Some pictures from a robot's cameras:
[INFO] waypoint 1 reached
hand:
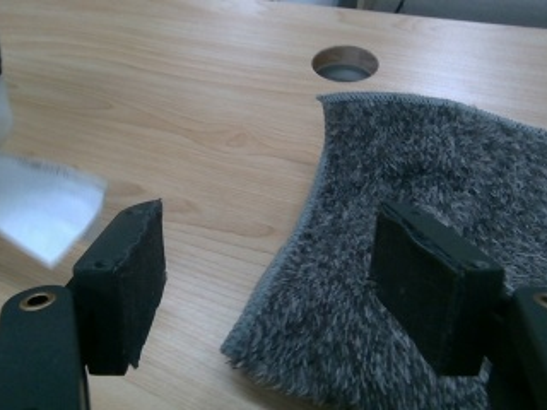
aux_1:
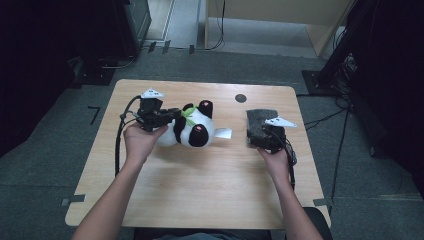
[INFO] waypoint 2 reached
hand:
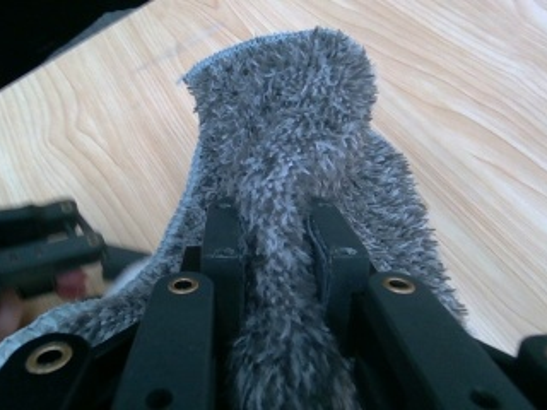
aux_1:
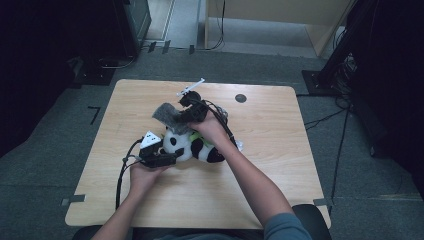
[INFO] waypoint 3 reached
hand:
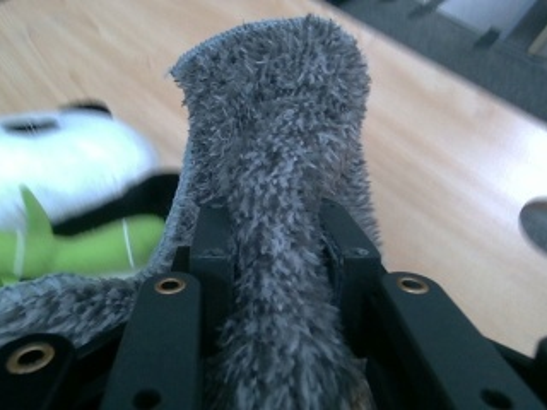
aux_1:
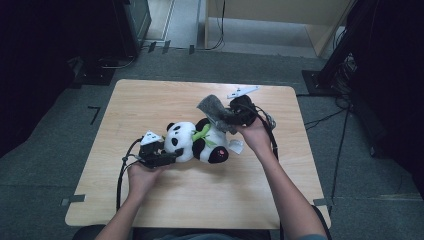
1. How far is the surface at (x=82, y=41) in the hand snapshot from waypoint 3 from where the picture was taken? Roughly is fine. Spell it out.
Three hundred fifty-six millimetres.
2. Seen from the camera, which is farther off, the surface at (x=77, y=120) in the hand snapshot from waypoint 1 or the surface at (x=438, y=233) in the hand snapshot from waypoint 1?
The surface at (x=77, y=120) in the hand snapshot from waypoint 1.
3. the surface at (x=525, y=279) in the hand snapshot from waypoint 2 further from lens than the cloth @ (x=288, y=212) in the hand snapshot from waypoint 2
Yes.
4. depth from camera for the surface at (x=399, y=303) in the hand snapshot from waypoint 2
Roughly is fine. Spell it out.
Sixty-nine millimetres.
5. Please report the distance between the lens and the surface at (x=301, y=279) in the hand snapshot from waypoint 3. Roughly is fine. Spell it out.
Eighty millimetres.
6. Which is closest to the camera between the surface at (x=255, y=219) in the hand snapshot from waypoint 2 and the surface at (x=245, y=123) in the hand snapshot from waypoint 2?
The surface at (x=255, y=219) in the hand snapshot from waypoint 2.
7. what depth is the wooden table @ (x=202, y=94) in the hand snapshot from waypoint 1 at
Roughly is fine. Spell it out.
Two hundred seventy-three millimetres.
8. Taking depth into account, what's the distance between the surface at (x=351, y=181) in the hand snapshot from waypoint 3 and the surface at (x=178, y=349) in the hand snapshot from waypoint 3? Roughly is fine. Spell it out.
Eighty-seven millimetres.
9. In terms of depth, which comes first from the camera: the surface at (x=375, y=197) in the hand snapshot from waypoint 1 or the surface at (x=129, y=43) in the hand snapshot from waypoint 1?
The surface at (x=375, y=197) in the hand snapshot from waypoint 1.
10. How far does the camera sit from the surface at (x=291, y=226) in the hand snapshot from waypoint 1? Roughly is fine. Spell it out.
Two hundred two millimetres.
